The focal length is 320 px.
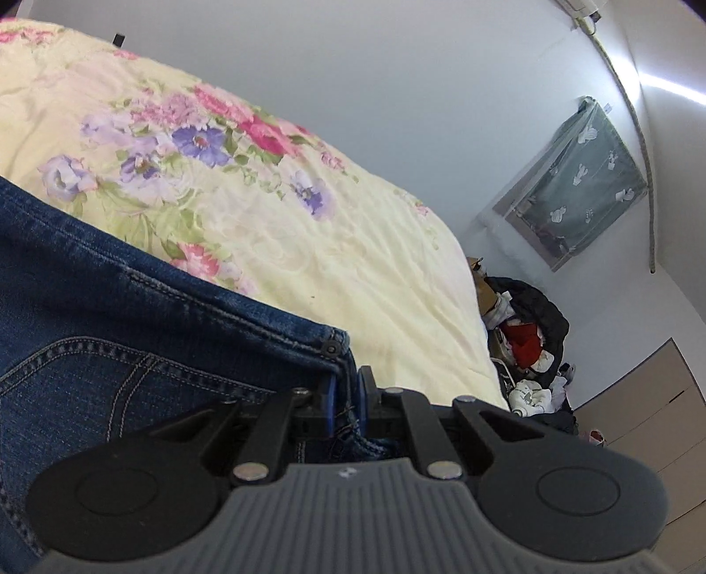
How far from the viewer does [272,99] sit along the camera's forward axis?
1.526 meters

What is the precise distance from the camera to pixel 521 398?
4.642 ft

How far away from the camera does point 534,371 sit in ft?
6.125

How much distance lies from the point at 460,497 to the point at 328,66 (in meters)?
1.832

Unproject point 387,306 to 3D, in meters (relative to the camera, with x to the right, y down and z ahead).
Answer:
(0.050, 0.012, 0.417)

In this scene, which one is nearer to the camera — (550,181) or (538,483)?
(538,483)

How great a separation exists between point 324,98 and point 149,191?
1.554m

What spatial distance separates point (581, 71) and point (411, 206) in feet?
5.761

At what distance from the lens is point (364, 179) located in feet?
2.114

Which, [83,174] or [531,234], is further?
[531,234]

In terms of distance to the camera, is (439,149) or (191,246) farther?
(439,149)

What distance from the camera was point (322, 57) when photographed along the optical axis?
1.375 metres

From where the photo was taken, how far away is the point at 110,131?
31.0 cm

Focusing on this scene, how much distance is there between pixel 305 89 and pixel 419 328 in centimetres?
158.9

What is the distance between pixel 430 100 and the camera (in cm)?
150.1

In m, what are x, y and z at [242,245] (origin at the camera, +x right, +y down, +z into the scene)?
(-0.108, -0.052, 0.326)

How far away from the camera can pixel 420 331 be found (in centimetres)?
41.9

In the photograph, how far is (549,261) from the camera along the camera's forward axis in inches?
82.24

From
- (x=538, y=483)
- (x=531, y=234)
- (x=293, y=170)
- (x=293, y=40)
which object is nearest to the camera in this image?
(x=538, y=483)

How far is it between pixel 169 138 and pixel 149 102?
0.450 ft

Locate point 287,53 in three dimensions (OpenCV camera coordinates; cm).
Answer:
(-31.7, -126.0, 135.7)

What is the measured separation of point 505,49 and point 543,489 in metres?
1.984

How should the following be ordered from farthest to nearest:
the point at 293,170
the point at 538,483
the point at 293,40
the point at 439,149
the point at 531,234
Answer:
1. the point at 531,234
2. the point at 439,149
3. the point at 293,40
4. the point at 293,170
5. the point at 538,483
